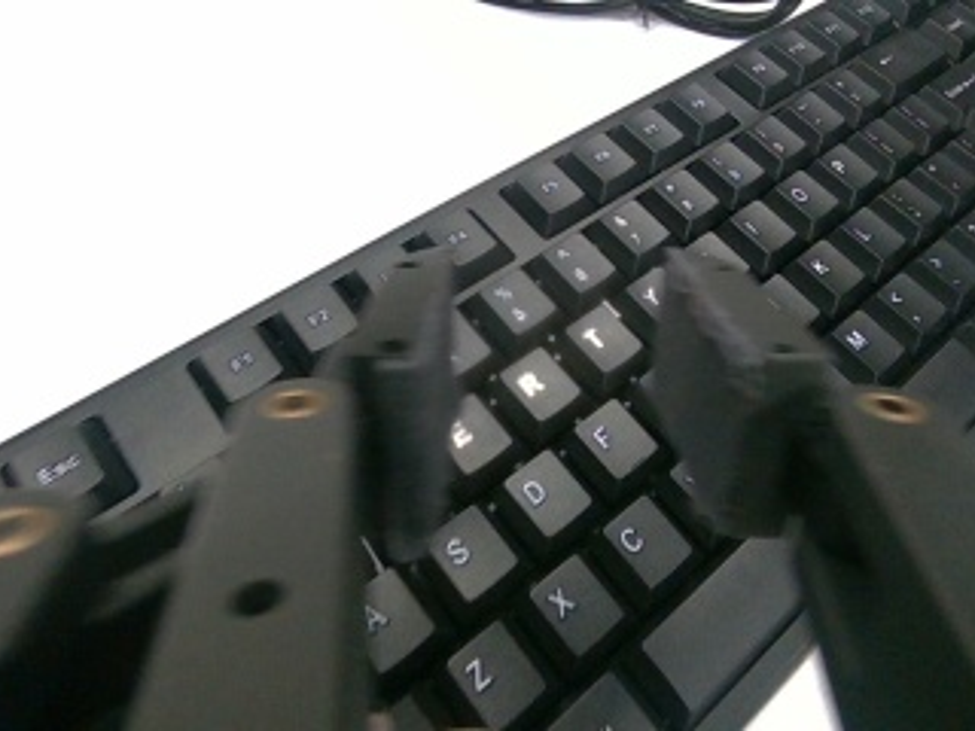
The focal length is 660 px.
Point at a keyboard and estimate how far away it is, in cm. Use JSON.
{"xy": [900, 159], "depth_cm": 18.9}
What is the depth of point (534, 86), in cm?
22.2
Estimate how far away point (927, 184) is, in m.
0.186
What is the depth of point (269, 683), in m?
0.045
